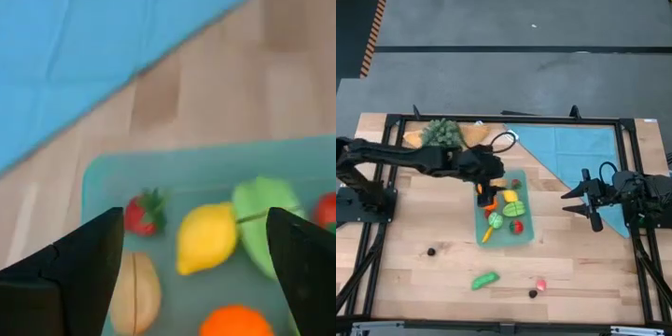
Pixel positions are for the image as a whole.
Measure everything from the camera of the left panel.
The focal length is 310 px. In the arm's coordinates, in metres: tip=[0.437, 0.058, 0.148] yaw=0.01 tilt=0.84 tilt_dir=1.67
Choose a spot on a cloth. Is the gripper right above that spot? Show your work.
Cloth: at (45, 81)
Spot straight below the gripper: (202, 281)
Offset right in the picture: about -0.165 m
Offset up in the picture: about 0.214 m
Picture right, in the arm's axes = (cos(yaw), sin(yaw)) = (cos(0.01), sin(0.01)) = (1.000, 0.010)
Picture up, in the arm's axes = (-sin(yaw), cos(yaw)) = (-0.010, 1.000)
Move = offset right * picture right + offset up * picture up = -0.165 * (1.000, 0.010) + 0.214 * (-0.010, 1.000) = (-0.167, 0.212) m
Goal = tip + move = (0.437, 0.058) + (-0.167, 0.212) = (0.270, 0.270) m
Distance to move = sqrt((-0.167)^2 + 0.212^2) = 0.270 m
Lined up (within 0.02 m)? 0.270 >= 0.02, so no
